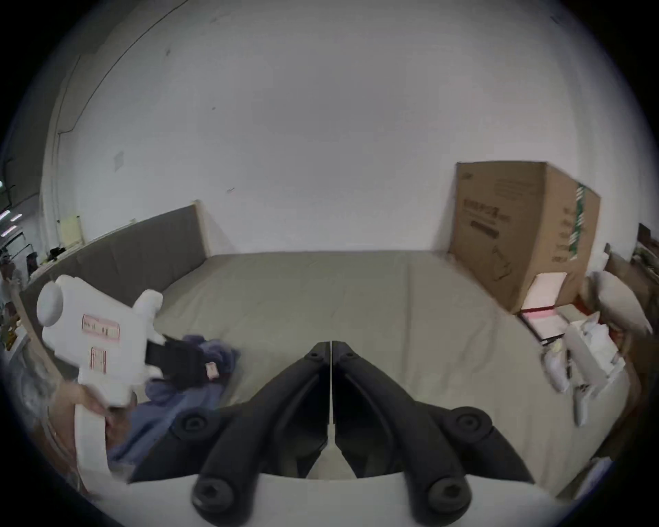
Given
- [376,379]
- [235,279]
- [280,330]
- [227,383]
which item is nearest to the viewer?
[376,379]

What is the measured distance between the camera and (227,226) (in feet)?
3.567

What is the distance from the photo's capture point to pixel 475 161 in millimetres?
767

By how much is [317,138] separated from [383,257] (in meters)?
0.682

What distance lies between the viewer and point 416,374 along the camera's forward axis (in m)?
0.348

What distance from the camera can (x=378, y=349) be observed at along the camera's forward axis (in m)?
0.430

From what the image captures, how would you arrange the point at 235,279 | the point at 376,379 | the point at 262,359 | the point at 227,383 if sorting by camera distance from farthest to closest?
the point at 235,279 > the point at 262,359 > the point at 227,383 > the point at 376,379

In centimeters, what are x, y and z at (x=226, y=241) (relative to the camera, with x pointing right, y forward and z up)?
(-65.4, 112.6, 14.6)

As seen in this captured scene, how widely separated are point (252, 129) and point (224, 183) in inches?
13.81

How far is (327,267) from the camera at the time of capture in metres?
0.867

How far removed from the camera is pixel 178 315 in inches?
22.00

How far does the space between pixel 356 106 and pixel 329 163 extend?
33.3 centimetres

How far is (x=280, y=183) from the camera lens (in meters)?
0.954

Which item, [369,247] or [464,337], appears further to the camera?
[369,247]

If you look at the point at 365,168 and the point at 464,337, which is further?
the point at 365,168

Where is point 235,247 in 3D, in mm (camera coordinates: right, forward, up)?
(-588, 1137, 105)

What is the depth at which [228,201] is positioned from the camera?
1.020 meters

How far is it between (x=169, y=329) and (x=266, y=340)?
37.0 cm

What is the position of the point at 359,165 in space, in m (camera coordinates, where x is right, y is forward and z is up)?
(0.148, 0.876, 0.486)

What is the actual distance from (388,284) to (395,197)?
48.8 cm

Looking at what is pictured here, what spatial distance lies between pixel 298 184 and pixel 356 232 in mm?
398

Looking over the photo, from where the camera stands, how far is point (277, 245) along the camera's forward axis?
1.103 metres

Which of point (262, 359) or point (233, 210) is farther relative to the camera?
point (233, 210)
